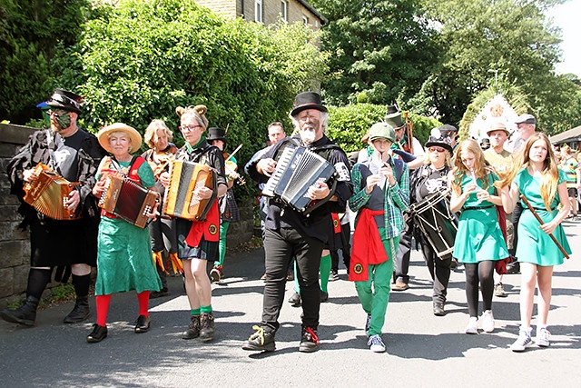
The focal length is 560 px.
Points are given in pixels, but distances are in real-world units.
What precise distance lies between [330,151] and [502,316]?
2.87m

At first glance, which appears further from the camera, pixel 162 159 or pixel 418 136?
pixel 418 136

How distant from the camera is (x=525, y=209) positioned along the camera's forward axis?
5141mm

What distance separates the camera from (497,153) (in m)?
7.46

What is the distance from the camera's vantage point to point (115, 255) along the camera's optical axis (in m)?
5.12

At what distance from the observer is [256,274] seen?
8.37 metres

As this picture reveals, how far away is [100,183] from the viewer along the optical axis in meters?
4.97

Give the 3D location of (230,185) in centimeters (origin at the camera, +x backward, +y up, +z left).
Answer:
(-626, 9, 68)

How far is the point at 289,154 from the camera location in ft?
14.6

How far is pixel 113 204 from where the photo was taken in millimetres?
4977

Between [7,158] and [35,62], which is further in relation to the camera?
[35,62]

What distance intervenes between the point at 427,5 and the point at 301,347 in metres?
46.0

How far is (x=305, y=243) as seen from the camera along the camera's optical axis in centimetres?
469

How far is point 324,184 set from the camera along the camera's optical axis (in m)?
4.39

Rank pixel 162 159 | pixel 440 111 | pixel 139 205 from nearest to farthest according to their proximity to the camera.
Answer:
pixel 139 205 → pixel 162 159 → pixel 440 111

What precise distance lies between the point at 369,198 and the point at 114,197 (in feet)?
7.45

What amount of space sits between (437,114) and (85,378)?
148 ft

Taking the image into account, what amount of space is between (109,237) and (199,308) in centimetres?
105

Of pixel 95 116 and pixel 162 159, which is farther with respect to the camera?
pixel 95 116

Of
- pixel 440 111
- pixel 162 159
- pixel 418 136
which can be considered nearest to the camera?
pixel 162 159

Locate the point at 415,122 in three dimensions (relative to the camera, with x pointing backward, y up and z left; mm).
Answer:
(-27953, 3598, -6262)

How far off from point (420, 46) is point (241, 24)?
1479 inches

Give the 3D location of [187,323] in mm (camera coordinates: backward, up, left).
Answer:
(-5660, -1309, 1047)
